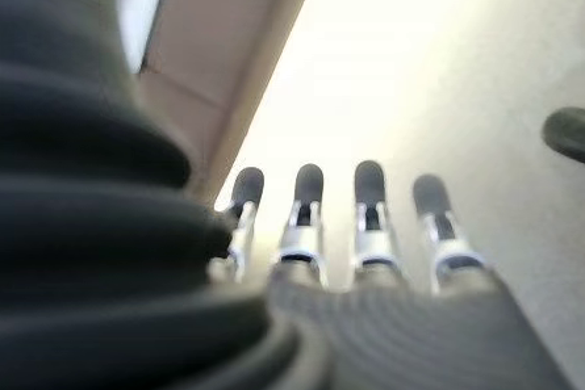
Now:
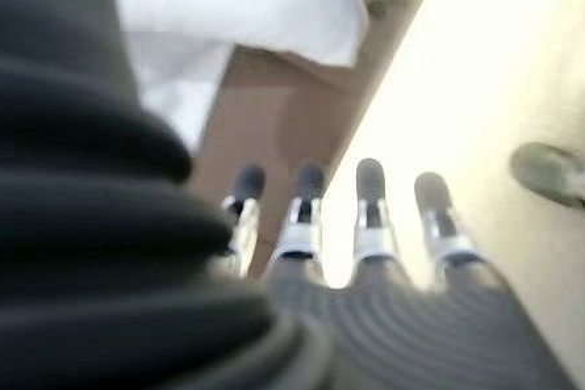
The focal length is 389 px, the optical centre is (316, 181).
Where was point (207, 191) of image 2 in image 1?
[170, 67]
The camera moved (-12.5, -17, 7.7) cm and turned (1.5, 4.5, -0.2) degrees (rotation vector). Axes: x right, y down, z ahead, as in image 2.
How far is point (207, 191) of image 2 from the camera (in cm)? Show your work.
In image 1: (170, 67)
Lens distortion: small
With the camera's turn undone = (170, 67) rotated by (-1.5, -4.5, 0.2) degrees = (136, 74)
Disparity in y = 74 - 191 = -117 px
Pixels from centre = 74 - 181 = -107 px
Depth = (focal length * move down - pixels from centre * move ahead) / disparity = (389 * (-17) - (-107) * 7.7) / (-117) = (-6613 - (-823.9)) / (-117) = -5789.1 / (-117) = 49.5 cm
